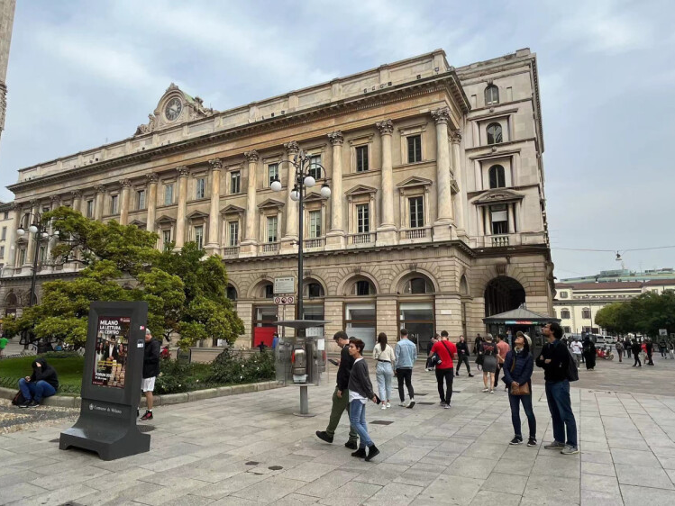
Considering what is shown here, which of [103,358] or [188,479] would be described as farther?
[103,358]

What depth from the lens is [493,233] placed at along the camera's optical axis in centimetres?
3246

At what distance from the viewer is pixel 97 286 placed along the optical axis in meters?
14.8

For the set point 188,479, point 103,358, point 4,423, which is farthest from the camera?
point 4,423

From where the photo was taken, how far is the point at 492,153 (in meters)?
33.2

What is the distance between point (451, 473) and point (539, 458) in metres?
1.61

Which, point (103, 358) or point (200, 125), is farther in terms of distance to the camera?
point (200, 125)

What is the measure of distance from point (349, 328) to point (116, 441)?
2423cm

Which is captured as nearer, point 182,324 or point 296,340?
point 296,340

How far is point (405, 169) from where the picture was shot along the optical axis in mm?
30628

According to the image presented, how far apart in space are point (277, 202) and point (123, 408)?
91.9ft

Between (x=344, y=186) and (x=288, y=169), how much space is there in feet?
15.0

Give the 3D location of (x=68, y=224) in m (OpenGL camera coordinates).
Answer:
(-9.81, 1.05, -16.40)

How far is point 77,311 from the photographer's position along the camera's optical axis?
14960 millimetres

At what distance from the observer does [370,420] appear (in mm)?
9626

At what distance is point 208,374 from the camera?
47.4 feet

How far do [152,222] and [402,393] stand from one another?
32.7 metres

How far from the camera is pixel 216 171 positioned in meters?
36.6

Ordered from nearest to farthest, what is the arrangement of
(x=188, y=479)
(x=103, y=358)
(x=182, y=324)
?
1. (x=188, y=479)
2. (x=103, y=358)
3. (x=182, y=324)

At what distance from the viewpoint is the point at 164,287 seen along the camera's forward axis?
50.7ft

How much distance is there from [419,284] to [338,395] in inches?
874

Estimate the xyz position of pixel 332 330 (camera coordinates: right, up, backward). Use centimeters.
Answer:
(-39, -499, -3012)

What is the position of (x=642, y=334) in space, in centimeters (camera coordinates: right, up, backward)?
(4454, -1195, -7232)
